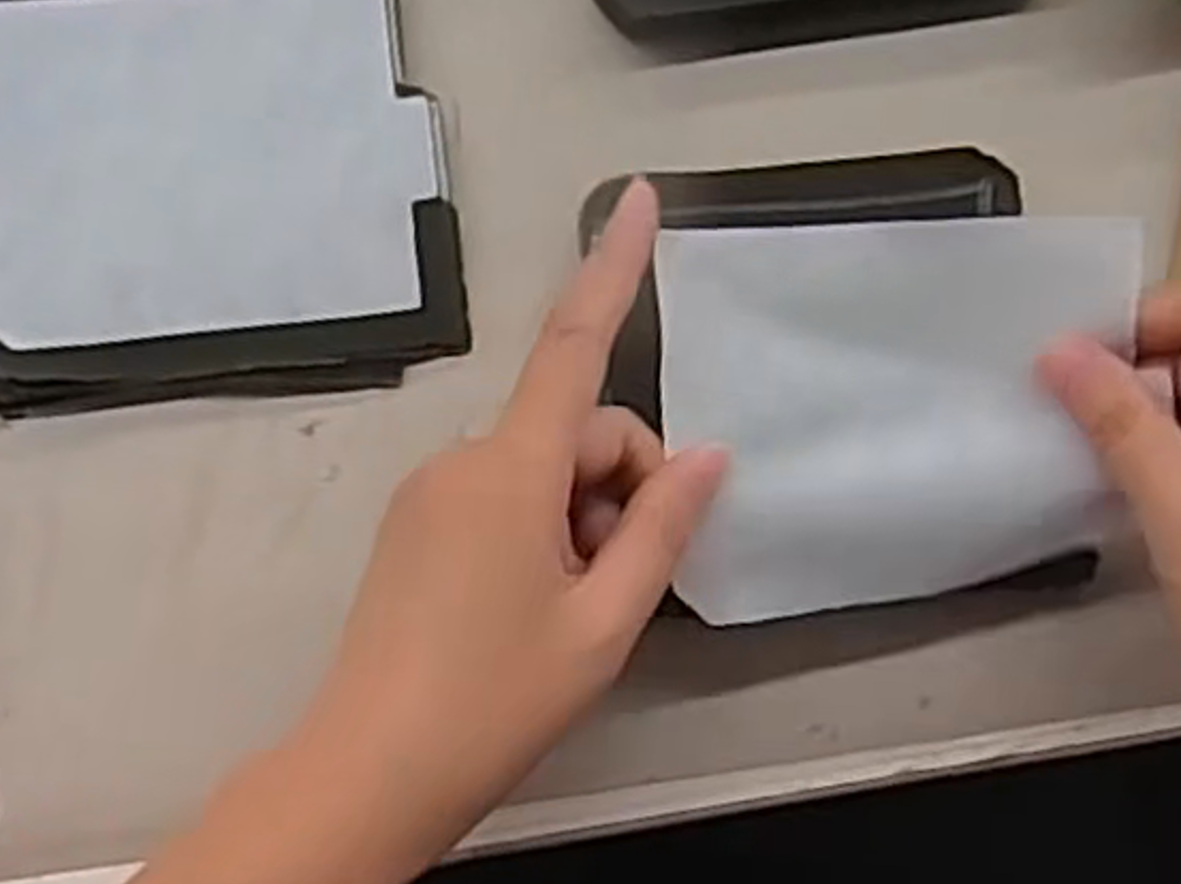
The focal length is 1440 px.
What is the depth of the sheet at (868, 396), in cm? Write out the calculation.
Edge pixels: (655, 292), (1141, 292)
Physical size ≈ 12.8 cm
Apparent size = 1141 − 655 = 486 px
Depth = focal length × physical size ÷ apparent size = 1440 × 12.8 ÷ 486 = 37.9 cm
